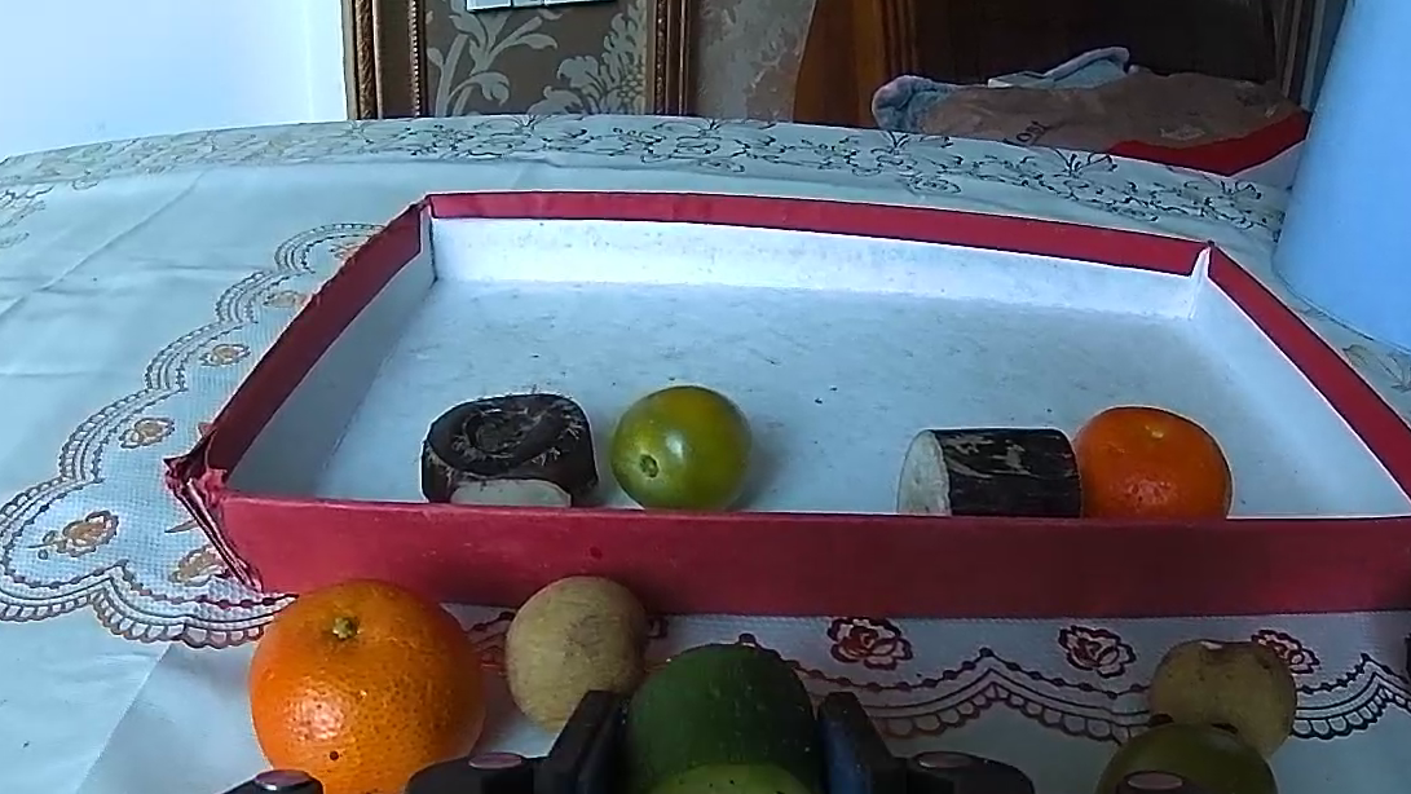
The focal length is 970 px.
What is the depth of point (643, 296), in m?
0.347
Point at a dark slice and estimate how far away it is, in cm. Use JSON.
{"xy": [506, 449], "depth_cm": 22.1}
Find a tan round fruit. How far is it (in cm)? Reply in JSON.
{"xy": [577, 648], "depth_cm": 16.9}
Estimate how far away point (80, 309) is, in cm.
34.2
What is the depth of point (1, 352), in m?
0.307
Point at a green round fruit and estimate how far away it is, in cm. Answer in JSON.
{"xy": [680, 445], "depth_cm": 22.2}
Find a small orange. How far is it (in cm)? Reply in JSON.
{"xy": [1152, 464], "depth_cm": 21.7}
